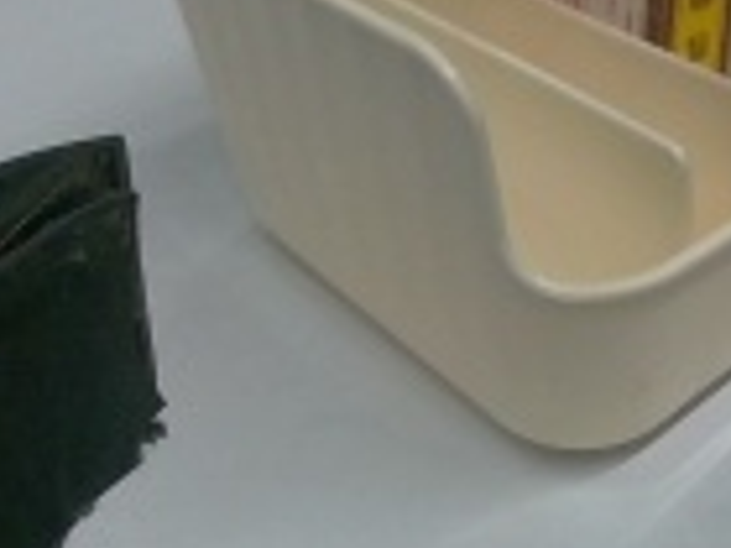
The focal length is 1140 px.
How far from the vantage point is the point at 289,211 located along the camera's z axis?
0.856 feet

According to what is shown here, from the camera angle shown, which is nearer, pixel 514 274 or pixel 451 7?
pixel 514 274

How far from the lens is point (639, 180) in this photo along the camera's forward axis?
7.97 inches

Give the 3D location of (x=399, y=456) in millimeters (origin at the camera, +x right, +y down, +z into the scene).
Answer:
(8, 36, 233)

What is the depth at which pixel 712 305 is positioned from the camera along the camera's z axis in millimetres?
202

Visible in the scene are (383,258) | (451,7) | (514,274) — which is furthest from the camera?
(451,7)

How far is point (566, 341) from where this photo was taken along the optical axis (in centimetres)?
19.4

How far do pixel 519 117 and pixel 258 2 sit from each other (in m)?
0.054

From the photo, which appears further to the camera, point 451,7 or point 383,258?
point 451,7

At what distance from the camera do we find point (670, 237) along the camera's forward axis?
20.2cm

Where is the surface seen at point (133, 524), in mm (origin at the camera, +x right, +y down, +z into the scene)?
(-41, 46, 231)

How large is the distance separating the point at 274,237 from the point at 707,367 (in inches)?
4.75

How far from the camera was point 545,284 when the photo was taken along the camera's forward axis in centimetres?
18.6

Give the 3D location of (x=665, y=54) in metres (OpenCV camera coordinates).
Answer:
(0.062, -0.045, 0.226)

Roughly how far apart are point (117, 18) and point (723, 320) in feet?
0.857

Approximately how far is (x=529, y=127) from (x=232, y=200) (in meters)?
0.109

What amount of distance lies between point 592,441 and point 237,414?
0.250 feet

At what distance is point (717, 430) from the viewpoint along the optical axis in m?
0.224

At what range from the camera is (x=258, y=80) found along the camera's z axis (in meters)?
0.232

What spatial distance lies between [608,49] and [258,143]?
0.078 m

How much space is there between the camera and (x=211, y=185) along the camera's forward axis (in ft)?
1.035

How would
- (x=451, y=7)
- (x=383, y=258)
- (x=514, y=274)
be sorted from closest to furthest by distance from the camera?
(x=514, y=274), (x=383, y=258), (x=451, y=7)
